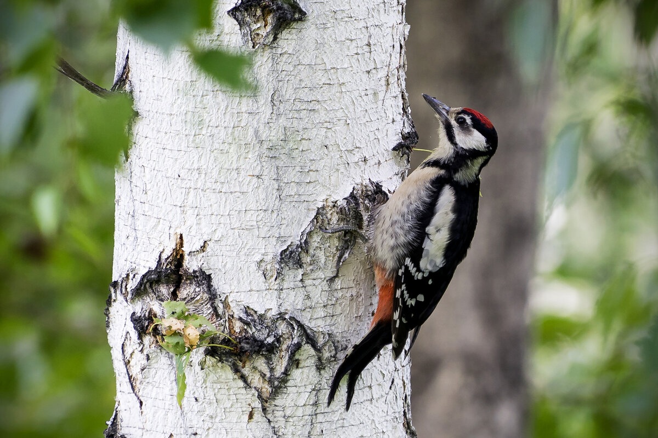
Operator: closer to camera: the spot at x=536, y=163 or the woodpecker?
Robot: the woodpecker
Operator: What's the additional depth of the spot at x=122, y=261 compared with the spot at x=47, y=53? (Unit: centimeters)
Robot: 6.1 cm
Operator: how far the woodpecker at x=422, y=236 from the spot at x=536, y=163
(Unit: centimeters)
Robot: 27.3 cm
